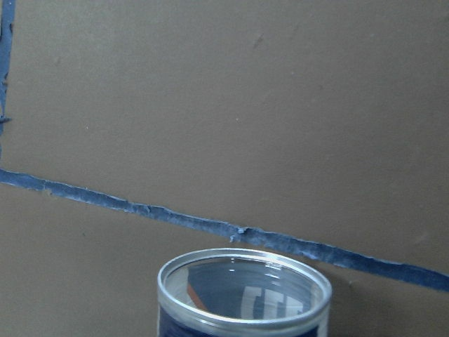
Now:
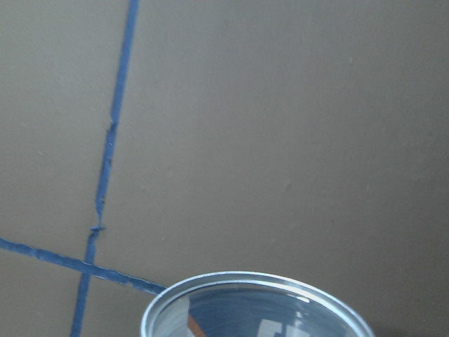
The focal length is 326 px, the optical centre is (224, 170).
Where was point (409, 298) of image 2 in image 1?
[422, 189]
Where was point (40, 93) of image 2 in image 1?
out of view
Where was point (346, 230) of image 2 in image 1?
[339, 99]
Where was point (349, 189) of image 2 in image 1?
[344, 38]
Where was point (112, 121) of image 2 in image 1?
out of view
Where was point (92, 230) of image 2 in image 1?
out of view
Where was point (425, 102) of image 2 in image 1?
out of view
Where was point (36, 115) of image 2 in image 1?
out of view
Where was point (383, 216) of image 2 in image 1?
[392, 75]
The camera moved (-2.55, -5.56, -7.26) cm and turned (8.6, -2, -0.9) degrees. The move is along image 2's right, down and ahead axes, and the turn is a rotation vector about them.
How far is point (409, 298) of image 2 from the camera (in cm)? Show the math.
Same point in image 1: (422, 189)
Lens distortion: small
Without the rotation = (422, 189) rotated by (-8.6, 2, 0.9) degrees = (442, 243)
Shift in y = 243 - 298 = -55 px
Pixels from centre = 243 - 170 = 73 px
Depth = (focal length · move down - pixels from centre · move ahead) / shift = (326 · (-5.56) - 73 · (-7.26)) / (-55) = (-1812.56 - (-529.98)) / (-55) = -1282.58 / (-55) = 23.3 cm
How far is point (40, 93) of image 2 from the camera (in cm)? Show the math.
Same point in image 1: out of view, so can't triangulate
Depth by eye ≈ 32.4 cm
